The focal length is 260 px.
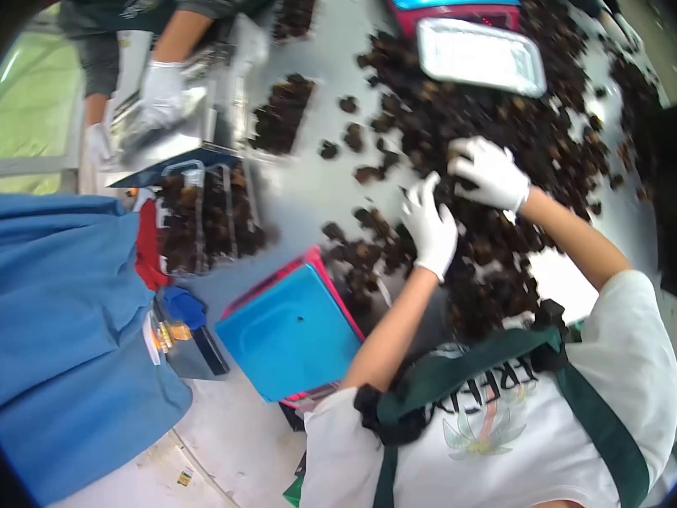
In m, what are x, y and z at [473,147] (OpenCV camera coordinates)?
(0.198, -0.159, 0.324)

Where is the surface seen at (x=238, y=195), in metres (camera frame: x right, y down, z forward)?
(-0.220, -0.130, 0.534)

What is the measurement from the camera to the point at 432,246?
38.1 cm

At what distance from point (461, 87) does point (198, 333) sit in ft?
2.98

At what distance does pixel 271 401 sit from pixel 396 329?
14.98 inches

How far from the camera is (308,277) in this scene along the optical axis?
44.6 cm

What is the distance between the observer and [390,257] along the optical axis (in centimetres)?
51.2

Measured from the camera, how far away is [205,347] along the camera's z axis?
687 mm

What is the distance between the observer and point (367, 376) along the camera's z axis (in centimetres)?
34.0

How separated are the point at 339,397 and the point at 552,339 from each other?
0.27 metres

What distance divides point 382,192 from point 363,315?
0.25m

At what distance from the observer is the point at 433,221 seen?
0.38 metres

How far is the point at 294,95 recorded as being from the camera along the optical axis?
0.48 metres

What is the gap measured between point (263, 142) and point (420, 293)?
1.441ft

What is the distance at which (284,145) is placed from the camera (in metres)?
0.51

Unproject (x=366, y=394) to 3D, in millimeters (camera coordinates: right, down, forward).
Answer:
(32, 164, 272)

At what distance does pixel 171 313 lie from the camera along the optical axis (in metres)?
0.71
